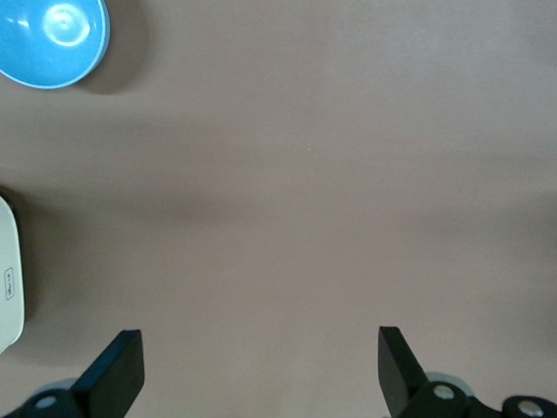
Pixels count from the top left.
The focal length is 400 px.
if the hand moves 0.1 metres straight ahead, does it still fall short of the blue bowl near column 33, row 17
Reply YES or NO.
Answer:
YES
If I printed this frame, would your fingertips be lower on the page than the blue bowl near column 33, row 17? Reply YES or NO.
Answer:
YES
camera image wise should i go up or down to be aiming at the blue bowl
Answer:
Up
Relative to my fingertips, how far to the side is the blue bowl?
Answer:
Left 0.262 metres
